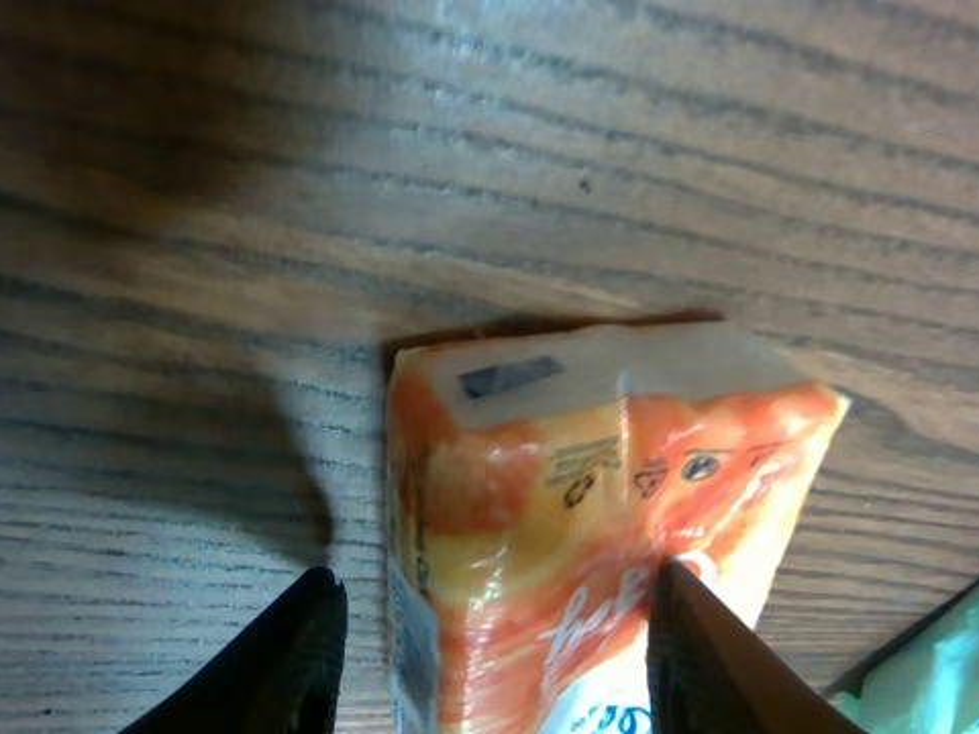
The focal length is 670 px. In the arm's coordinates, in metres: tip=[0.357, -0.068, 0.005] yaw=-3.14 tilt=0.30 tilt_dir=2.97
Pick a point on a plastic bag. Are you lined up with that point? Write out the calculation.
Plastic bag: pixel (610, 447)
Spot straight below the gripper: (481, 602)
Error right in the picture ≈ 0.012 m
Error up in the picture ≈ 0.032 m
Picture right, in the arm's axes = (cos(yaw), sin(yaw)) = (cos(-3.14), sin(-3.14)) = (-1.000, -0.002)
Picture up, in the arm's axes = (-sin(yaw), cos(yaw)) = (0.002, -1.000)
Move = error right * picture right + error up * picture up = 0.012 * (-1.000, -0.002) + 0.032 * (0.002, -1.000) = (-0.012, -0.032) m
Goal = tip + move = (0.357, -0.068) + (-0.012, -0.032) = (0.345, -0.100) m
Length of the move = sqrt((-0.012)^2 + (-0.032)^2) = 0.034 m
Lined up (within 0.02 m)? 0.034 >= 0.02, so no
